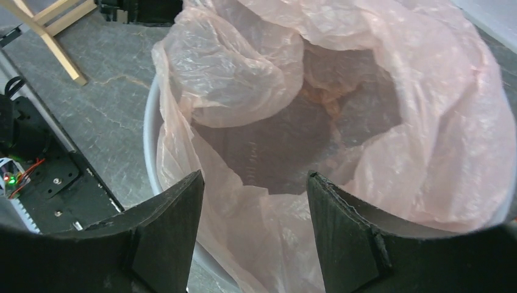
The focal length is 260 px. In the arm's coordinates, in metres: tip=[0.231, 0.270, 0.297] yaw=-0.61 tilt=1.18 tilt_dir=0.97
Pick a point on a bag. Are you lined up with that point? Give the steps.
Bag: at (345, 88)
Where the gripper would land, going straight down: (260, 208)
Gap right in the image ~ 0.099 m
Gap up in the image ~ 0.123 m
Image right, in the arm's axes = (cos(yaw), sin(yaw)) = (cos(-0.61), sin(-0.61)) = (0.820, -0.573)
Image up, in the arm's axes = (-sin(yaw), cos(yaw)) = (0.573, 0.820)
Move = gap right * image right + gap up * image up = 0.099 * (0.820, -0.573) + 0.123 * (0.573, 0.820) = (0.152, 0.044) m
Target = tip + move = (0.231, 0.270) + (0.152, 0.044) = (0.383, 0.314) m
Distance to move = sqrt(0.152**2 + 0.044**2) = 0.158 m
Lined up (within 0.02 m)? 0.158 >= 0.02, so no
